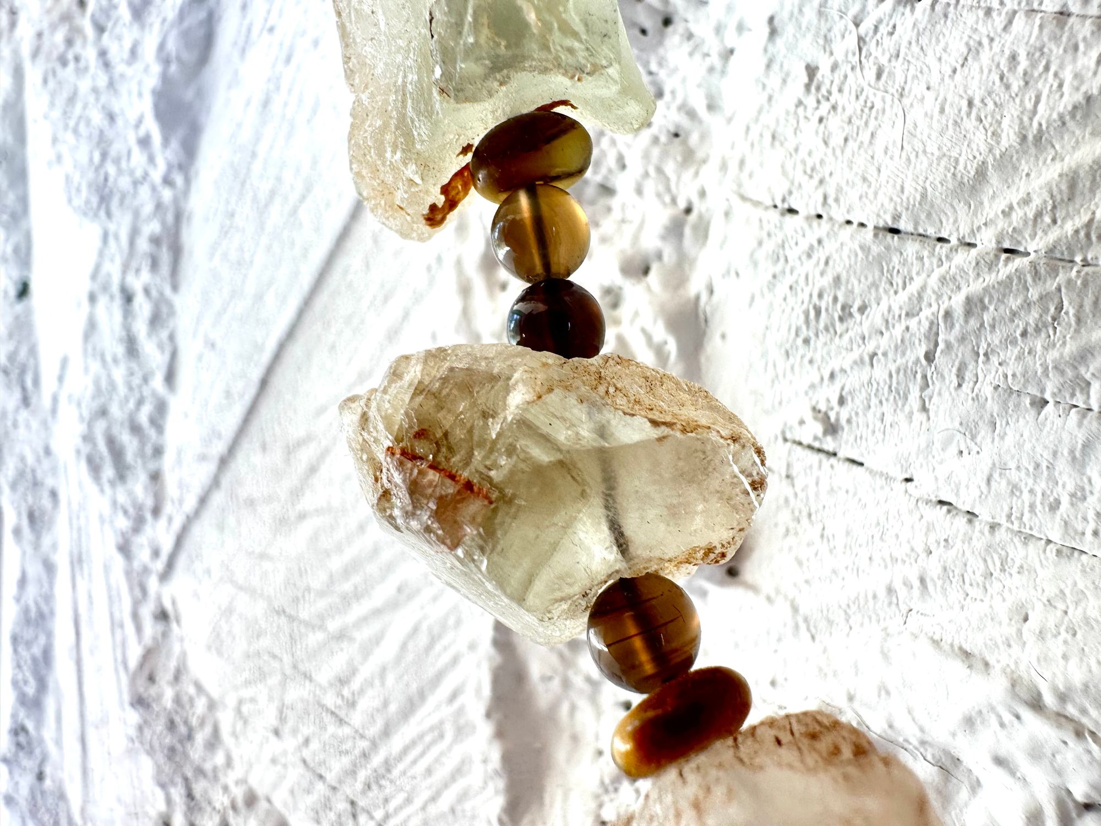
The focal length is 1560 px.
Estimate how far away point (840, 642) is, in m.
0.108
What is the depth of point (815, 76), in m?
0.106
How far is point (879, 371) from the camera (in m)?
0.104
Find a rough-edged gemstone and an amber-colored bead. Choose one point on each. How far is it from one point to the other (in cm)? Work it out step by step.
Rough-edged gemstone: at (551, 476), depth ≈ 9.5 cm
Amber-colored bead: at (680, 720), depth ≈ 10.1 cm
Difference in the image plane ≈ 1.8 cm
Depth difference = 10.1 - 9.5 = 0.6 cm
Distance = √(difference in the image plane² + depth difference²) = √(1.8² + 0.6²) = 1.9 cm
